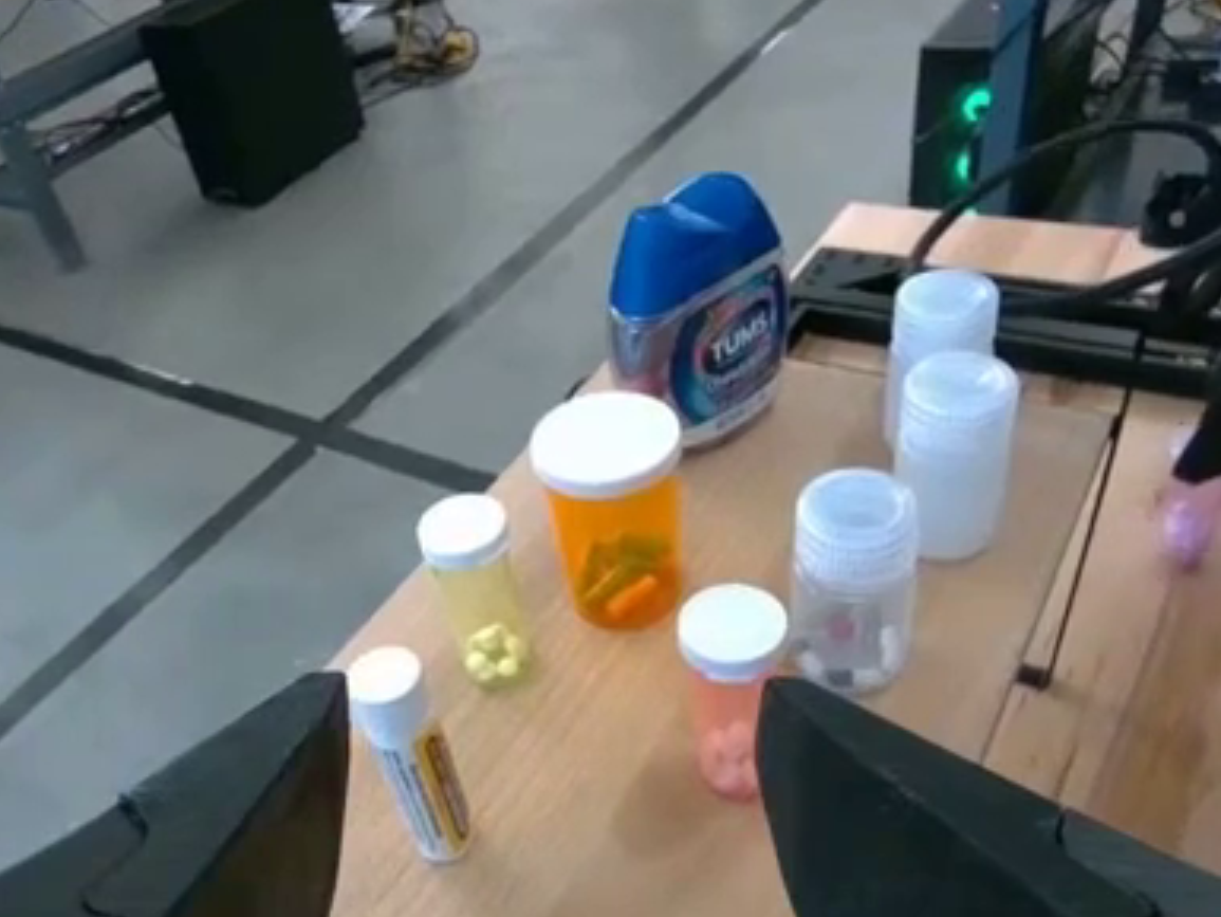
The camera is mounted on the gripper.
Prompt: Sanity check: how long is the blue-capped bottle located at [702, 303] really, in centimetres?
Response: 9.5 centimetres

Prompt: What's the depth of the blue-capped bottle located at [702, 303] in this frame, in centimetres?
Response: 35.6 centimetres

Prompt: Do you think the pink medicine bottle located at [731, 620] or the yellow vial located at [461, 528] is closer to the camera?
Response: The pink medicine bottle

